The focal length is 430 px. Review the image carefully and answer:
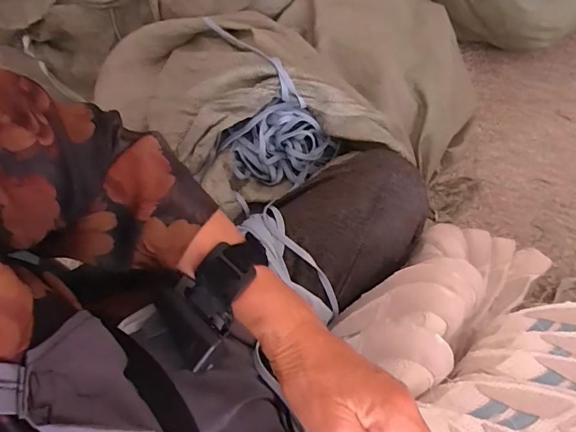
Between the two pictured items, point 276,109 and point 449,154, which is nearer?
point 276,109

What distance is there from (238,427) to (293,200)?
0.266 meters

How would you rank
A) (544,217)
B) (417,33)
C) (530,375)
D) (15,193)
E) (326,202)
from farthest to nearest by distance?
(544,217) > (417,33) > (326,202) > (530,375) > (15,193)

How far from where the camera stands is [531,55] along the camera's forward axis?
1077 millimetres

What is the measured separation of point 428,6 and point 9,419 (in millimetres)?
888

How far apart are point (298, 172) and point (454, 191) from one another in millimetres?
297

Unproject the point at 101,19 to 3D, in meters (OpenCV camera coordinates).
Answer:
(-0.317, -0.335, 0.730)

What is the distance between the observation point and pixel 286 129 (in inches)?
21.96

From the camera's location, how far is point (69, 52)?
791 millimetres

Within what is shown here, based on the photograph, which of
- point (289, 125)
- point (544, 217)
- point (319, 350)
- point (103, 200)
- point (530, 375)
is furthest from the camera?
point (544, 217)

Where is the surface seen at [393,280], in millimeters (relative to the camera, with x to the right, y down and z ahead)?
(125, 77, 510)

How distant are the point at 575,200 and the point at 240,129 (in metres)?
0.817

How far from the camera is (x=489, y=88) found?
3.446 feet

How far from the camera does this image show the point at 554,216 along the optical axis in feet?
3.078

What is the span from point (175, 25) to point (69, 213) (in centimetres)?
39.7

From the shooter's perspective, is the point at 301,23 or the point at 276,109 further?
the point at 301,23

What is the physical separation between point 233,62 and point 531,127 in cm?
81.7

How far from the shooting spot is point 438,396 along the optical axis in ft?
1.327

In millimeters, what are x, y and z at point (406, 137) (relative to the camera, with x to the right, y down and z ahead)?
(205, -137, 743)

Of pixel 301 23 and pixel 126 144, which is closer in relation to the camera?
pixel 126 144

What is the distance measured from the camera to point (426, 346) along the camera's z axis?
404 mm

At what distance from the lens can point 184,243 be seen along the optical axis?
1.005 feet

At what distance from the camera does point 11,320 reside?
19.1cm
